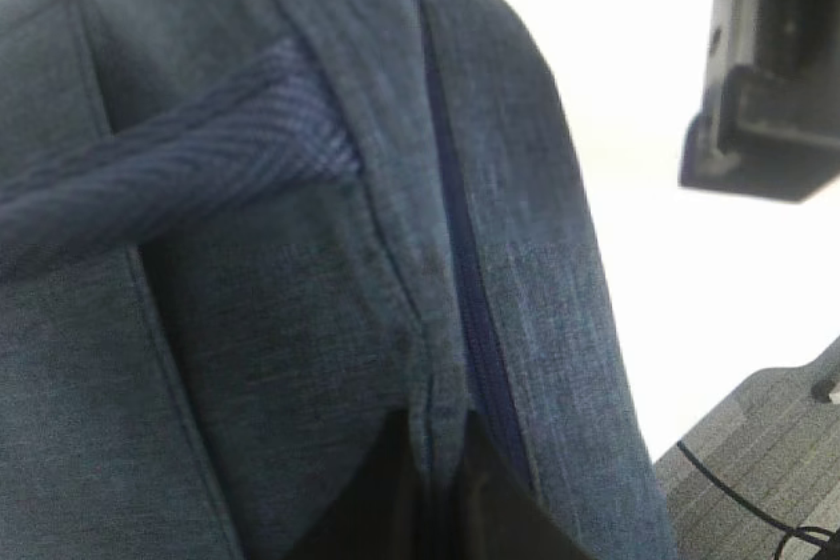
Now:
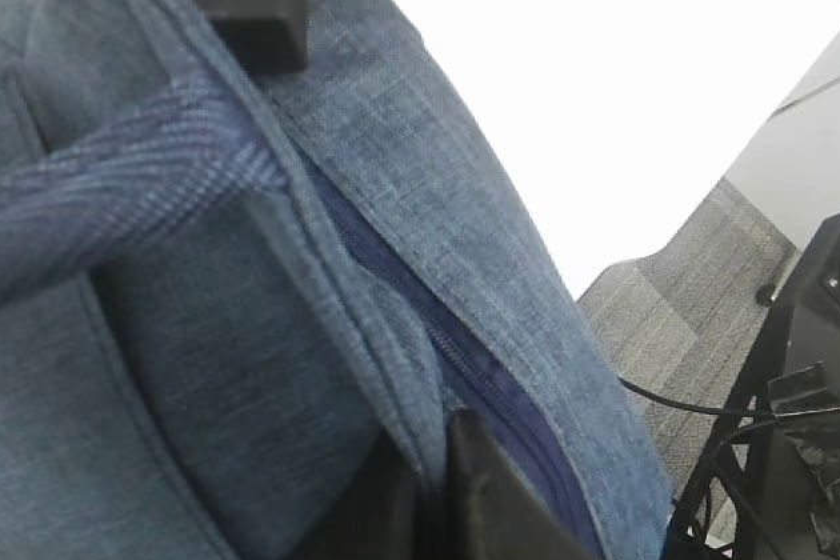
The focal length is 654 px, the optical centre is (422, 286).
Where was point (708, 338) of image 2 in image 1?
[760, 419]
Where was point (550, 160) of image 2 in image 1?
[725, 239]
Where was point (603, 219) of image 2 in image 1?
[768, 315]
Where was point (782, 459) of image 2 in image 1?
out of view
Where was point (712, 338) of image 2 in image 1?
[764, 420]
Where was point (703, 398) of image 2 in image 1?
[742, 480]
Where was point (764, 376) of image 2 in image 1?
out of view
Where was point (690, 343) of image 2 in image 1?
[740, 421]
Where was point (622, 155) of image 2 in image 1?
[799, 247]
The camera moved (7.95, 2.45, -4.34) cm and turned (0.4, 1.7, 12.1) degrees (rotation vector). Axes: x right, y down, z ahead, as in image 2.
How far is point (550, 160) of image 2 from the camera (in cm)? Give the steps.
Same point in image 1: (725, 239)
Lens distortion: small
Corrected for the turn = (725, 239) rotated by (-0.4, -1.7, -12.1) degrees = (686, 185)
Parallax in x = 686 - 550 = 136 px
Pixels from centre = 686 - 422 = 264 px
Depth = (focal length * move right - pixels from centre * move ahead) / parallax = (654 * 7.95 - 264 * (-4.34)) / 136 = (5199.3 - (-1145.76)) / 136 = 6345.06 / 136 = 46.7 cm
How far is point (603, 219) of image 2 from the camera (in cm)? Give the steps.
Same point in image 1: (768, 315)
Lens distortion: small
Corrected for the turn = (768, 315) rotated by (-0.4, -1.7, -12.1) degrees = (743, 249)
Parallax in x = 743 - 603 = 140 px
Pixels from centre = 743 - 422 = 321 px
Depth = (focal length * move right - pixels from centre * move ahead) / parallax = (654 * 7.95 - 321 * (-4.34)) / 140 = (5199.3 - (-1393.14)) / 140 = 6592.44 / 140 = 47.1 cm
